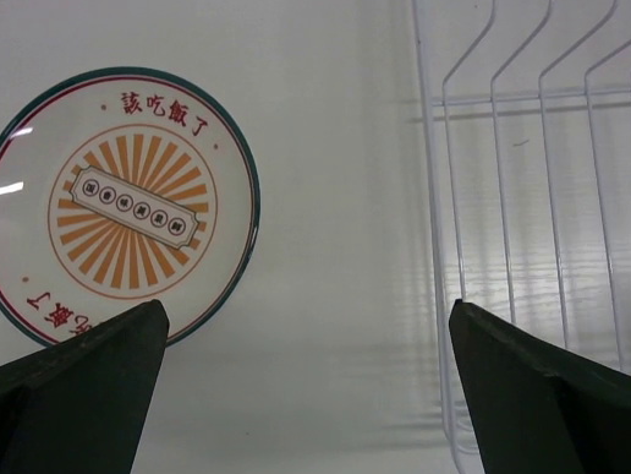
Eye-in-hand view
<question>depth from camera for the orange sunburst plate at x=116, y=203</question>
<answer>0.341 m.</answer>
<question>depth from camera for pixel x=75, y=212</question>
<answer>0.343 m.</answer>
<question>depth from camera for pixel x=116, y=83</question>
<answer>0.345 m.</answer>
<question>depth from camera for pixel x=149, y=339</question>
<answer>0.139 m.</answer>
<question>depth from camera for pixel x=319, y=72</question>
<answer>0.347 m.</answer>
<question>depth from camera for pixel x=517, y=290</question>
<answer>0.310 m.</answer>
